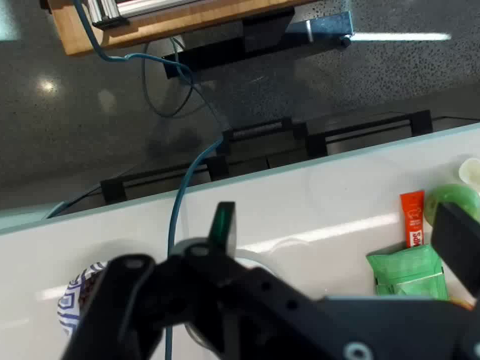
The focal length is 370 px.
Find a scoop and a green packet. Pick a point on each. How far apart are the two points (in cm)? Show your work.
Scoop: pixel (473, 174), depth ≈ 51.9 cm
Green packet: pixel (408, 270), depth ≈ 52.4 cm
Offset across the image ≈ 16.4 cm
Depth offset = 52.4 - 51.9 = 0.5 cm
Straight-line distance = √(offset across the image² + depth offset²) = √(16.4² + 0.5²) = 16.4 cm
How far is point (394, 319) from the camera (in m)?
0.090
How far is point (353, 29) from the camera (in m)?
1.280
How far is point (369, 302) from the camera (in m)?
0.098
